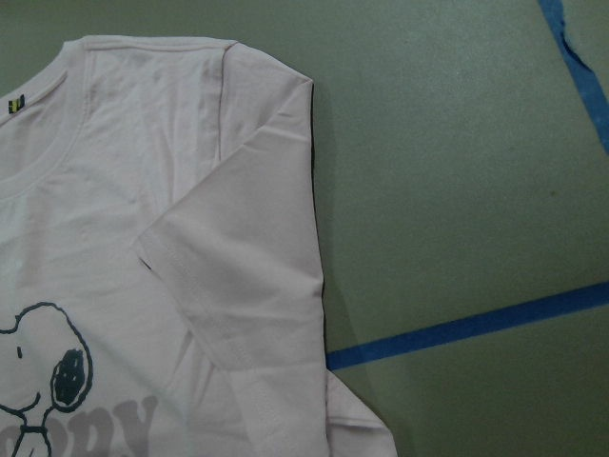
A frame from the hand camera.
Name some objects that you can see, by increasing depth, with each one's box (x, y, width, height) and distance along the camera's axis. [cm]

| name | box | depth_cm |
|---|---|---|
| blue tape strip | [326, 282, 283, 88] | 21.2 |
| light pink t-shirt | [0, 35, 396, 422] | 27.9 |

